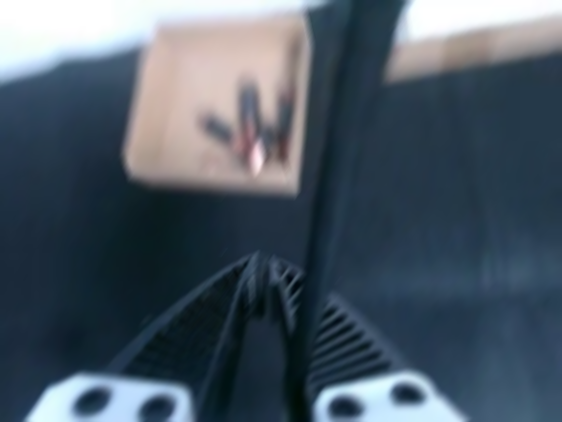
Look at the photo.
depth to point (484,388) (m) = 0.29
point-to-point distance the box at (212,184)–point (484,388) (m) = 0.28
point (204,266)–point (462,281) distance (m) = 0.22
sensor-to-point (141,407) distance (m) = 0.07
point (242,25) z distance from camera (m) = 0.40
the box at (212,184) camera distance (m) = 0.38
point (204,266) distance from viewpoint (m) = 0.37
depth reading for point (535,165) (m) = 0.32
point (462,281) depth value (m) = 0.32
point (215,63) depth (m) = 0.43
